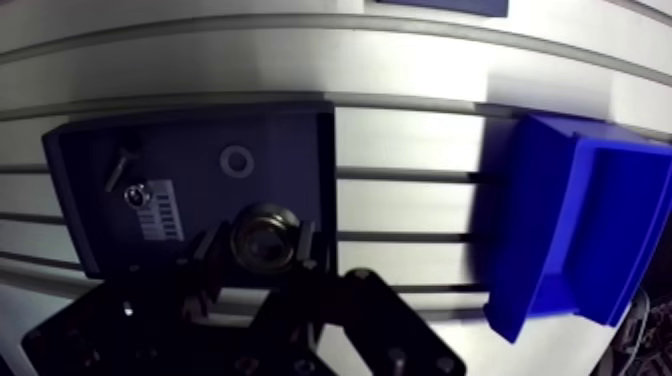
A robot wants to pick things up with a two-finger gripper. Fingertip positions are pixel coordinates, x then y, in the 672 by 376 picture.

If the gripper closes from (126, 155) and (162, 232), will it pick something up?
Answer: No

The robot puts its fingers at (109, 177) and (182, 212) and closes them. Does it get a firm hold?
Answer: No

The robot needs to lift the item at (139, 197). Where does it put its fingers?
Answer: [[125, 207], [158, 175]]

